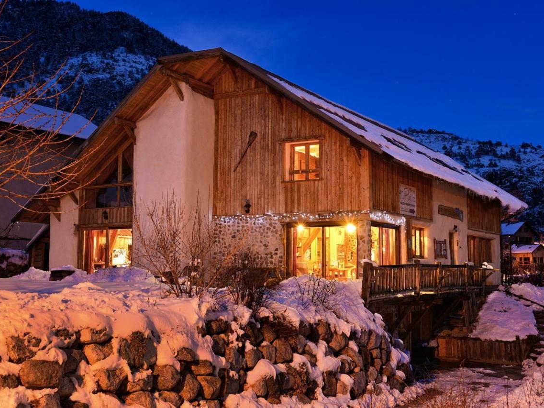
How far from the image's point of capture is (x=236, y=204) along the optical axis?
2048 cm

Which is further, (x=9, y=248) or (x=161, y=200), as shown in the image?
(x=9, y=248)

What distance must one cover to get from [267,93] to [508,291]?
1445 cm

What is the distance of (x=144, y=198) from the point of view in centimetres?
2081

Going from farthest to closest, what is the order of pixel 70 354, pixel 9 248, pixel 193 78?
pixel 9 248
pixel 193 78
pixel 70 354

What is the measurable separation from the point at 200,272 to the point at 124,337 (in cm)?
338

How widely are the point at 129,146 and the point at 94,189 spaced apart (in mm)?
2313

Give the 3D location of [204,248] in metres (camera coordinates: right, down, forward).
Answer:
(-1.32, 0.88, 11.93)

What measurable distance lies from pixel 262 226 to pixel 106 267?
5327mm

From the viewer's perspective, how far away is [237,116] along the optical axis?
20728 mm

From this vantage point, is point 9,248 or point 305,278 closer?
point 305,278

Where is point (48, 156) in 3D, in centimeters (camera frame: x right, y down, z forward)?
(-953, -202, 2615)

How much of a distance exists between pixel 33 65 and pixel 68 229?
597 inches

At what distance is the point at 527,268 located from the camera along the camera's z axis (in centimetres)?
5103

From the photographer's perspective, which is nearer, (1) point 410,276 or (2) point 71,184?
(1) point 410,276

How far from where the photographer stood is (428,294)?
1840cm

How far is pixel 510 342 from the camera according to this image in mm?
21594

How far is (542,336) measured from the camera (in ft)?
72.4

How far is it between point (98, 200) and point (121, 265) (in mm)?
2709

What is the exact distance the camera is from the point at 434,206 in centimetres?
2281

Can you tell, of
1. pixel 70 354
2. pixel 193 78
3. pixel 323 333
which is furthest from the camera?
pixel 193 78

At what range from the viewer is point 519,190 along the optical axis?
7534cm

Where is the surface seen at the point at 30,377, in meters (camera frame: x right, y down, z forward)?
(-2.91, 2.10, 7.41)
